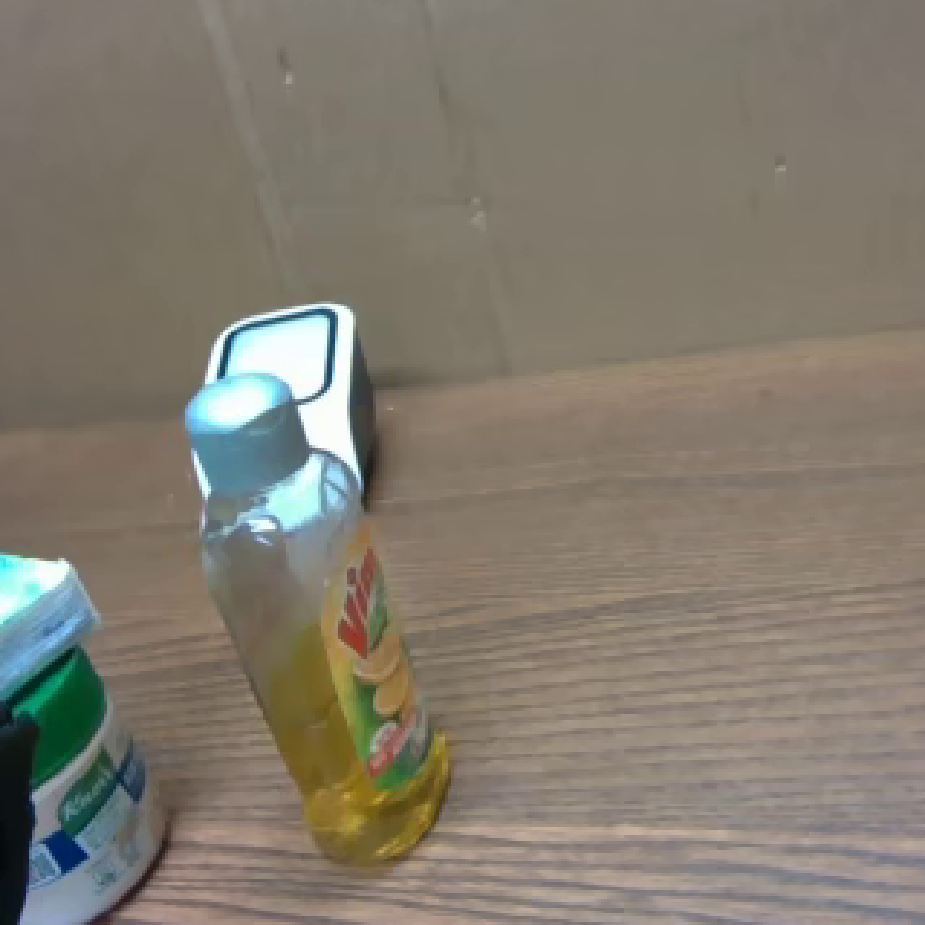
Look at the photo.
The bottle at <290, 556> — how wide is it in reality (cm)? Roughly is fine. Don't use digits.
five centimetres
How far away does the bottle at <290, 556> sit from the point where this was shot (cm)? Roughly is fine. Don't use digits.
twenty-six centimetres
